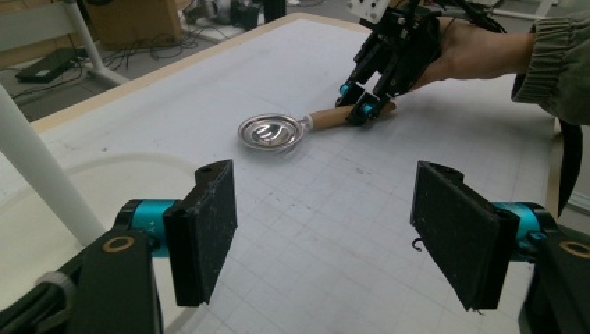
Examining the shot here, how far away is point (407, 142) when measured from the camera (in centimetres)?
34.9

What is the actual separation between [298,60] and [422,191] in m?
0.46

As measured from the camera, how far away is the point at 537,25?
318 millimetres

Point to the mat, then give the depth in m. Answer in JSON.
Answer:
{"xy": [334, 188], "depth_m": 0.293}

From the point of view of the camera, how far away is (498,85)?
0.46 m

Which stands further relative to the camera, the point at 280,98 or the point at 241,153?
the point at 280,98

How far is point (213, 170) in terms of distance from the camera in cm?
9.2

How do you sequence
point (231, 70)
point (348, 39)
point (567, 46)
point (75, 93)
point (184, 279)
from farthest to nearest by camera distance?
point (75, 93) > point (348, 39) > point (231, 70) > point (567, 46) > point (184, 279)

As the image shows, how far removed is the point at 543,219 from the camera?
0.241 feet

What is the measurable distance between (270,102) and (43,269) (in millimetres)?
295

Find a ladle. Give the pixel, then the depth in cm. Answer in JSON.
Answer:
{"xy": [292, 128], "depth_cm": 34.6}

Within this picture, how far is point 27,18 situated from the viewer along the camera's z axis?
4.670ft

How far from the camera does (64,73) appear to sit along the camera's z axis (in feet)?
6.01

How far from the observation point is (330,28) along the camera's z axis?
2.115ft

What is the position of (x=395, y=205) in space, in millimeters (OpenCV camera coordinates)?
(94, 37, 278)

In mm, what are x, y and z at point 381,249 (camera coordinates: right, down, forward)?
(71, 68, 243)

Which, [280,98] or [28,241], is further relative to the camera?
[280,98]

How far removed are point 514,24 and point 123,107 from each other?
10.444 feet

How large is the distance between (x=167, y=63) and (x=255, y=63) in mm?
1696
